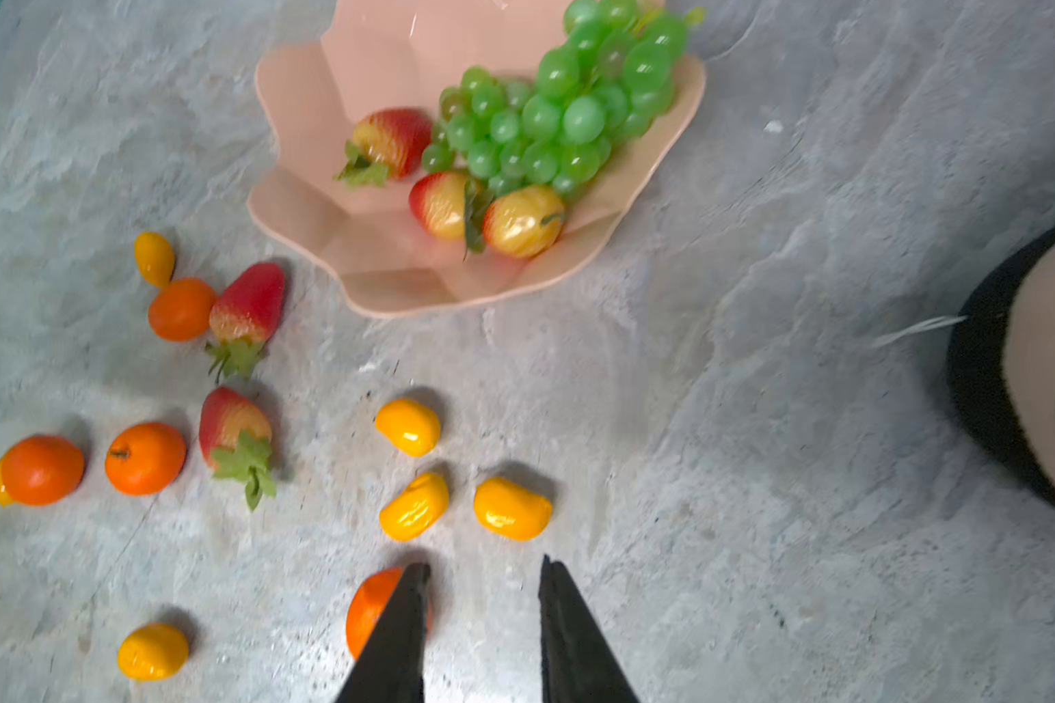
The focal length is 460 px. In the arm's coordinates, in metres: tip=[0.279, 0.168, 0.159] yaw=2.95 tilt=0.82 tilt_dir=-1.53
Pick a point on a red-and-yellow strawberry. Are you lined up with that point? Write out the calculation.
Red-and-yellow strawberry: pixel (437, 199)
Spot straight below the gripper: (547, 532)
Offset right in the picture ~ -0.050 m
Offset up in the picture ~ 0.165 m
Picture right, in the arm's axes = (cos(yaw), sin(yaw)) = (cos(2.95), sin(2.95)) = (-0.982, 0.190)
Picture up, in the arm's axes = (-sin(yaw), cos(yaw)) = (-0.190, -0.982)
Move = offset right * picture right + offset up * picture up = -0.050 * (-0.982, 0.190) + 0.165 * (-0.190, -0.982) = (0.018, -0.172) m
Goal = tip + move = (0.279, 0.168) + (0.018, -0.172) = (0.297, -0.004) m
Distance to move = sqrt(0.018**2 + (-0.172)**2) = 0.173 m
Lined up (within 0.02 m)? 0.173 >= 0.02, so no
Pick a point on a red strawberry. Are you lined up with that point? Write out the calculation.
Red strawberry: pixel (232, 427)
Spot straight below the gripper: (547, 532)
Offset right in the picture ~ -0.177 m
Offset up in the picture ~ 0.051 m
Picture right, in the arm's axes = (cos(yaw), sin(yaw)) = (cos(2.95), sin(2.95)) = (-0.982, 0.190)
Picture up, in the arm's axes = (-sin(yaw), cos(yaw)) = (-0.190, -0.982)
Move = offset right * picture right + offset up * picture up = -0.177 * (-0.982, 0.190) + 0.051 * (-0.190, -0.982) = (0.164, -0.084) m
Goal = tip + move = (0.279, 0.168) + (0.164, -0.084) = (0.443, 0.084) m
Distance to move = sqrt(0.164**2 + (-0.084)**2) = 0.184 m
Lined up (within 0.02 m)? 0.184 >= 0.02, so no
